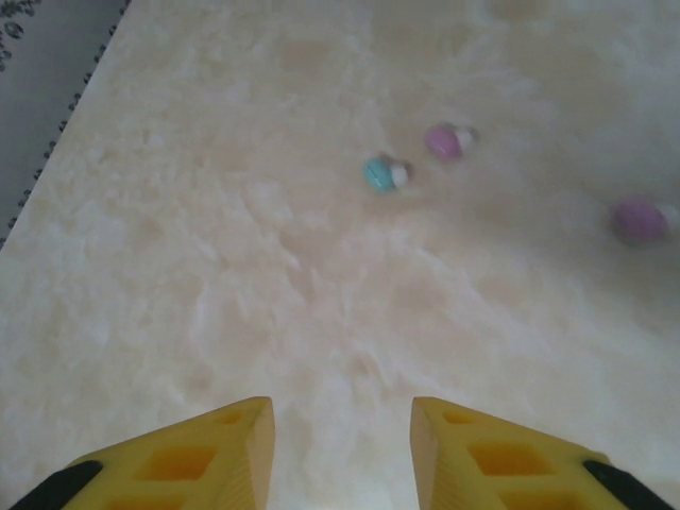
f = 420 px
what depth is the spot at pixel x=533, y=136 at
23 centimeters from the camera.
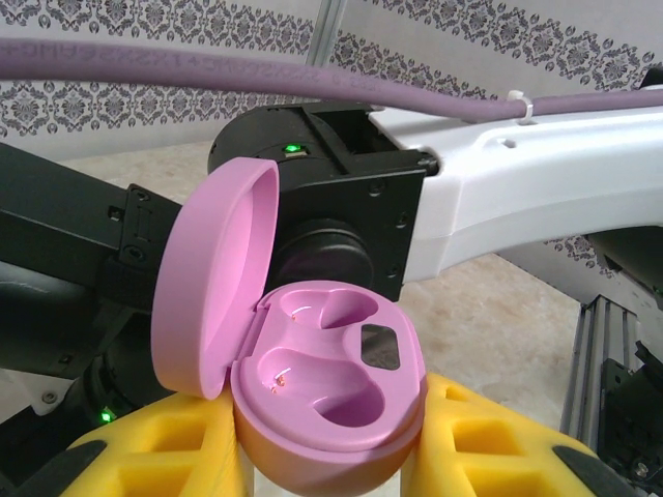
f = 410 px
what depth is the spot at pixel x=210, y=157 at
16 centimeters from the camera.
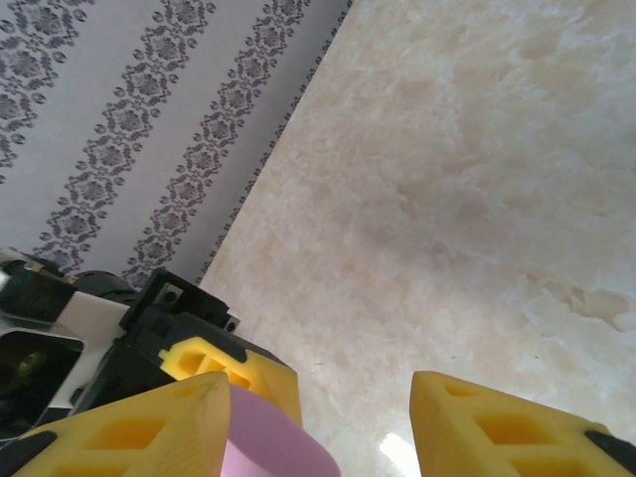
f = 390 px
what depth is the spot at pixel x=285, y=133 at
66 centimeters from the camera.
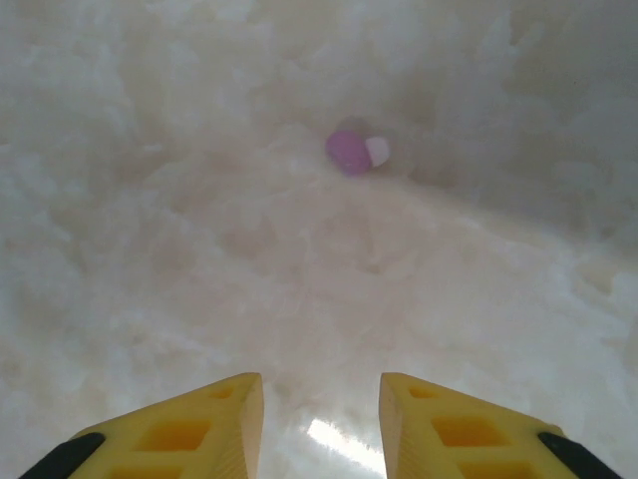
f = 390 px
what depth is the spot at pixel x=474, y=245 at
16 centimeters from the camera.
